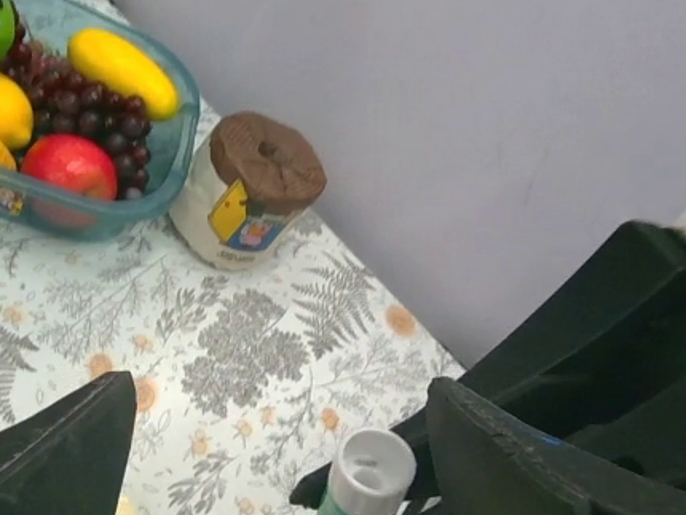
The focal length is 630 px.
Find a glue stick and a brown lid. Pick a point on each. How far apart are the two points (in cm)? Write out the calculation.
Glue stick: pixel (372, 467), depth ≈ 15.4 cm
Brown lid: pixel (259, 152), depth ≈ 58.4 cm
Gap in the image plane ≈ 19.4 cm
Depth gap = 58.4 − 15.4 = 43.0 cm
Total distance = √(gap in the image plane² + depth gap²) = √(19.4² + 43.0²) = 47.2 cm
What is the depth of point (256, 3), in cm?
70.5
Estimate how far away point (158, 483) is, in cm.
49.0
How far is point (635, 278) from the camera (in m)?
0.159
